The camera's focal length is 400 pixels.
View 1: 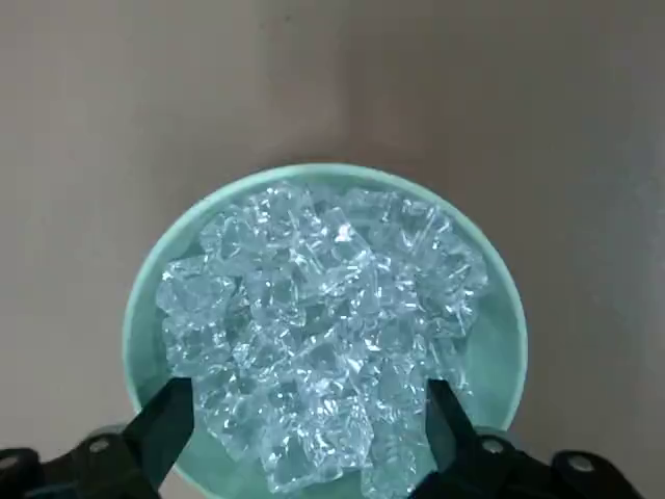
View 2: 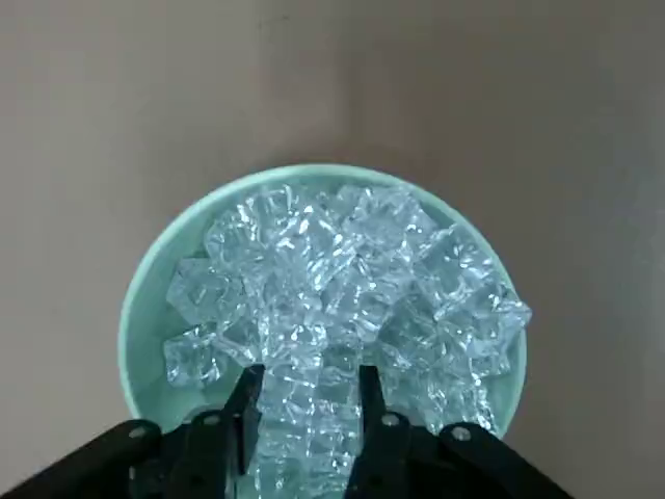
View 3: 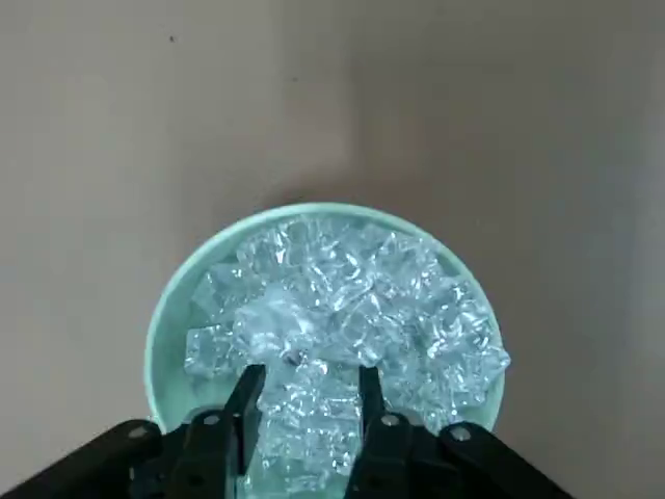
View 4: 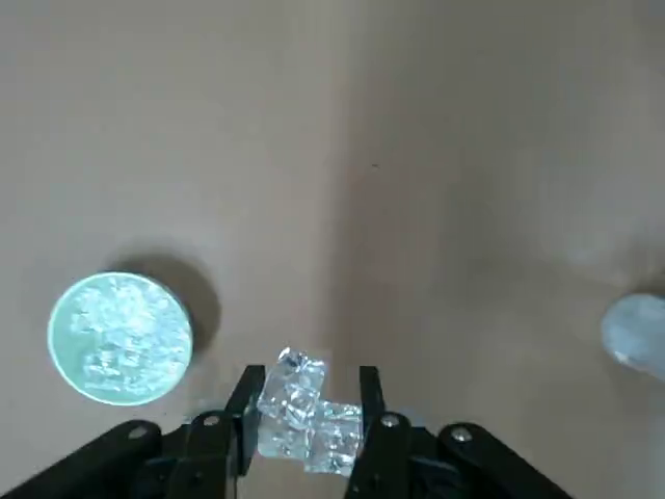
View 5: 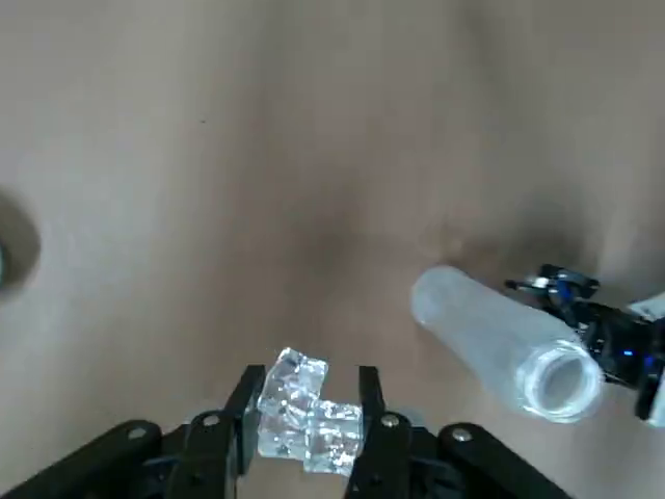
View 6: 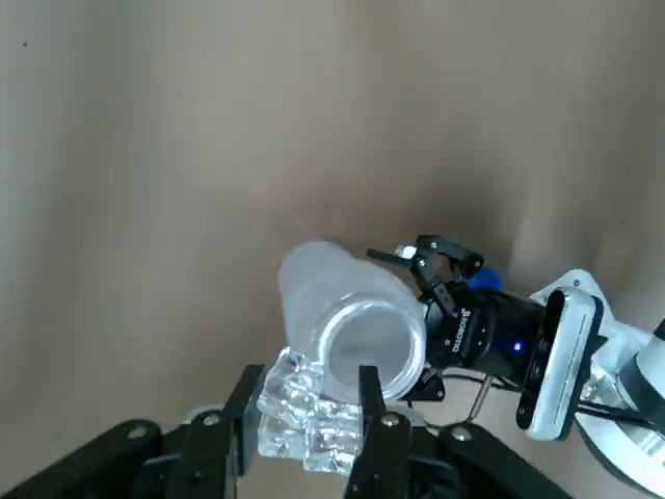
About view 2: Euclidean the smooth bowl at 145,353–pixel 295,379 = 0.05 metres
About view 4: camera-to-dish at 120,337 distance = 0.41 metres
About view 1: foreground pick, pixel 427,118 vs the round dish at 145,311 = the round dish at 145,311
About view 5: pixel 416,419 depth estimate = 0.55 metres
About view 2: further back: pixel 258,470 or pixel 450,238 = pixel 258,470
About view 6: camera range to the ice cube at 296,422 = 0.15 metres
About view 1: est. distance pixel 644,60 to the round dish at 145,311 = 0.21 metres
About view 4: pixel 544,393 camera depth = 0.48 metres
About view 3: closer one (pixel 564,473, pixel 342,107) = pixel 342,107
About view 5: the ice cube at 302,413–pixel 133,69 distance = 0.43 metres
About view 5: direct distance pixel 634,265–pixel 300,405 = 0.61 metres
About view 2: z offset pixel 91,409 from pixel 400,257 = 0.06 metres
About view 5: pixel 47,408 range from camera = 0.48 metres
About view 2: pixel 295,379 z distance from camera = 0.15 metres
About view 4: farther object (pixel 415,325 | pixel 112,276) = pixel 415,325
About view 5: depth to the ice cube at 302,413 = 0.15 metres
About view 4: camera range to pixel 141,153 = 0.42 metres
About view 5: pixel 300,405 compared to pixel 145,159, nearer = pixel 300,405
